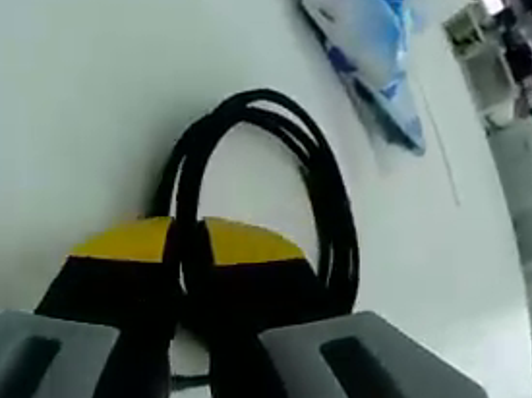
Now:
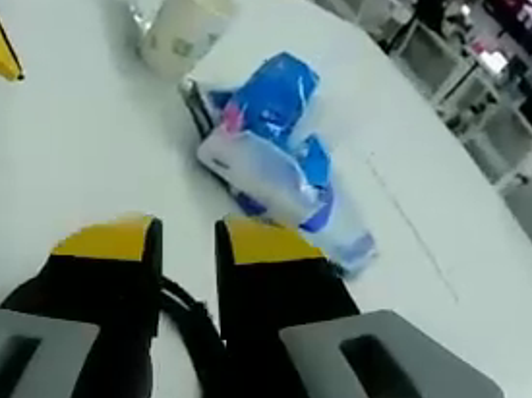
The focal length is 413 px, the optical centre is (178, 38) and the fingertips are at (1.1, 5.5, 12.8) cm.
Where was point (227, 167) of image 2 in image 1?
[331, 18]
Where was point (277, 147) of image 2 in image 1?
[389, 8]
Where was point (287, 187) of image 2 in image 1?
[384, 49]
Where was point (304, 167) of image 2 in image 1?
[401, 35]
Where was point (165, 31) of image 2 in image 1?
out of view
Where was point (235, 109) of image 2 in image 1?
out of view
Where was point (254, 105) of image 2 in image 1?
out of view
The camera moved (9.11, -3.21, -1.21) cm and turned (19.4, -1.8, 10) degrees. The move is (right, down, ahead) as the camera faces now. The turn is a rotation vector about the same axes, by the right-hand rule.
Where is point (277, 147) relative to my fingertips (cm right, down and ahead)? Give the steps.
Match in image 1: (389, 8)
Lens distortion: too large to triangulate
Depth by eye ~ 27.5 cm
Right of the camera ~ 6.9 cm
Down from the camera ~ 7.6 cm
From the fingertips = (right, down, depth) - fingertips = (6.9, 7.6, 27.5) - (1.1, 5.5, 12.8) = (5.8, 2.1, 14.7) cm
If I closed now, would that point be between the fingertips? no
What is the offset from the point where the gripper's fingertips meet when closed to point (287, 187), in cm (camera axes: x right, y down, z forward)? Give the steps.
Match in image 1: (384, 49)
Lens distortion: too large to triangulate
Depth by eye ~ 27.6 cm
Right of the camera ~ 7.8 cm
Down from the camera ~ 10.7 cm
From the fingertips = (right, down, depth) - fingertips = (7.8, 10.7, 27.6) - (1.1, 5.5, 12.8) = (6.7, 5.2, 14.8) cm
If I closed now, would that point be between the fingertips? no
